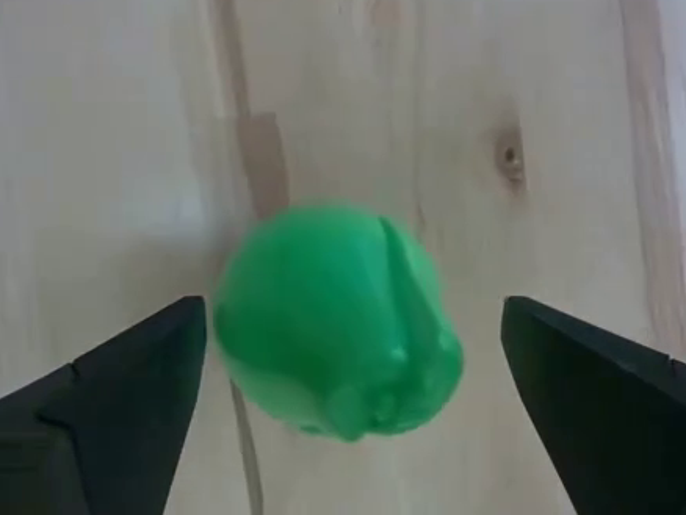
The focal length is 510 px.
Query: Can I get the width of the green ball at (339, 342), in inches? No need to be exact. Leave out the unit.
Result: 2
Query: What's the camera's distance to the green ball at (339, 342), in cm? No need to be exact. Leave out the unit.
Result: 9
